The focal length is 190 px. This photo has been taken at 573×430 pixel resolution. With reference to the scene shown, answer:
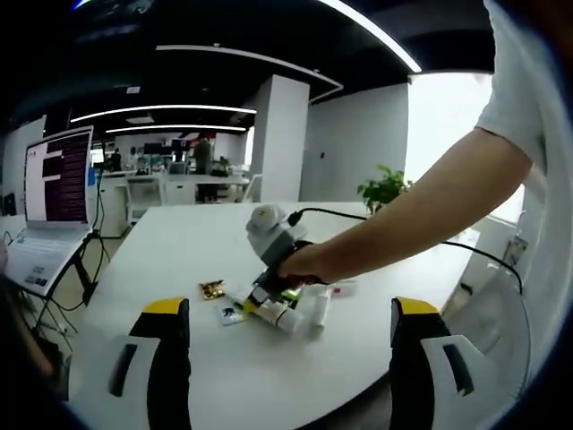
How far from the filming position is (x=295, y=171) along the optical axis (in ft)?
10.56

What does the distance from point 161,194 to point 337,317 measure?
1919 mm

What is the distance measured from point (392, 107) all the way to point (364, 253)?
304.8 cm

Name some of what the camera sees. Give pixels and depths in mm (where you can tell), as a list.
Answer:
- table (198,243): 600 mm
- stand (90,288)
- potted plant (385,188): 1010 mm
- black cable (477,250)

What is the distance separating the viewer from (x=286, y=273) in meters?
0.25

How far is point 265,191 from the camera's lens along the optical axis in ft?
10.04

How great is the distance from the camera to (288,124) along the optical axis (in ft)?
9.56

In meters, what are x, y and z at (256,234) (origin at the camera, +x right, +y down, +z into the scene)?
(-0.049, 0.028, 0.268)

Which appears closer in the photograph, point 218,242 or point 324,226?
point 218,242

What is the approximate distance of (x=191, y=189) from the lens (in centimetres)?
217.0

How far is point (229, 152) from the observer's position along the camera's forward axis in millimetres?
5499

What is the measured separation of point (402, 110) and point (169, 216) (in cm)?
302.4

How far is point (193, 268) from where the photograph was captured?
0.45m

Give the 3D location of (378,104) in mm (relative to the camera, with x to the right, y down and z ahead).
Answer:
(1425, -1787, 2463)

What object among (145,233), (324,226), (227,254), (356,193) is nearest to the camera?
(227,254)

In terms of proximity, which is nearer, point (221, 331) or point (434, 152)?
point (221, 331)

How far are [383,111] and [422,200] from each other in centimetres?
306.6

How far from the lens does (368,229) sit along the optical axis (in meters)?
0.19
